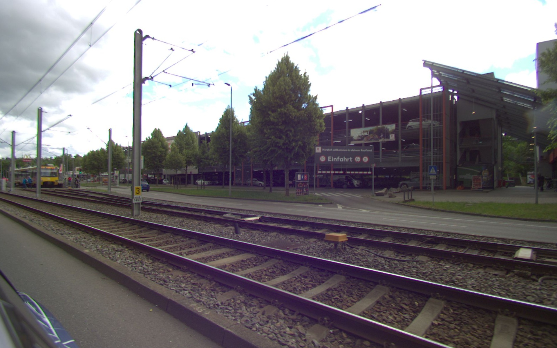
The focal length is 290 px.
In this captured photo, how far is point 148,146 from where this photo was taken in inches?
2242

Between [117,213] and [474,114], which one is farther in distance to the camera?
[474,114]

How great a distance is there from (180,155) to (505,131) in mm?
56260

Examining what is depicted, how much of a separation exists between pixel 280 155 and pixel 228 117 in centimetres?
1209

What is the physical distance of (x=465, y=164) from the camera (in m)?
39.4

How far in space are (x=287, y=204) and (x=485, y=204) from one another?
40.7 feet

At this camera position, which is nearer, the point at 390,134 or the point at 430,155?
the point at 430,155

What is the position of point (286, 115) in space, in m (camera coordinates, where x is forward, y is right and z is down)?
(25.01, 1.05, -4.81)

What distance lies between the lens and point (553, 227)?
10.5m

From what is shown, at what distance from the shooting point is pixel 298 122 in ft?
87.1

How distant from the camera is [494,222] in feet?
39.4

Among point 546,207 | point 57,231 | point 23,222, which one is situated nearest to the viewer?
point 57,231

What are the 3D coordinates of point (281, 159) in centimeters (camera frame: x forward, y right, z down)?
(2708, 66, -121)

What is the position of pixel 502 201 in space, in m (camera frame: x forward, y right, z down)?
(18.57, 14.67, 1.81)

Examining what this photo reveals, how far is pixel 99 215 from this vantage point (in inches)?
453

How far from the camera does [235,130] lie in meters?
34.6

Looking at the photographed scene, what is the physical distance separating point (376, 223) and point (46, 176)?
5431cm

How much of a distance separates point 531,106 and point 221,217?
34.3 metres

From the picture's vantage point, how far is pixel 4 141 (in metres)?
35.5

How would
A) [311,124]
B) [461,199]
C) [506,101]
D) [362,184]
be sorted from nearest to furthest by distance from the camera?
[461,199]
[311,124]
[506,101]
[362,184]

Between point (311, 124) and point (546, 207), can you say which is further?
point (311, 124)

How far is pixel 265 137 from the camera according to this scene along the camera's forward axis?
27.4 meters

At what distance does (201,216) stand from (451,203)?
15704 millimetres
